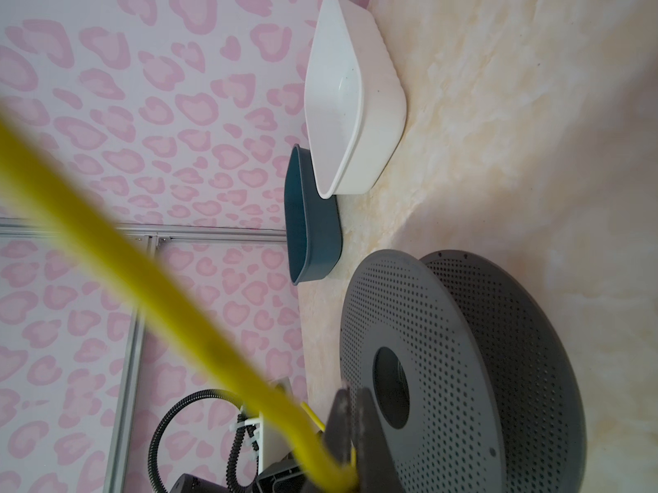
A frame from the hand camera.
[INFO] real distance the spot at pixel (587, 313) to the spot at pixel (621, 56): 0.124 m
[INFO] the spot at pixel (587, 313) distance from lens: 0.139 m
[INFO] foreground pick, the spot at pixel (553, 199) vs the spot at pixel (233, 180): the spot at pixel (553, 199)
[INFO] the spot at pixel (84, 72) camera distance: 0.489 m
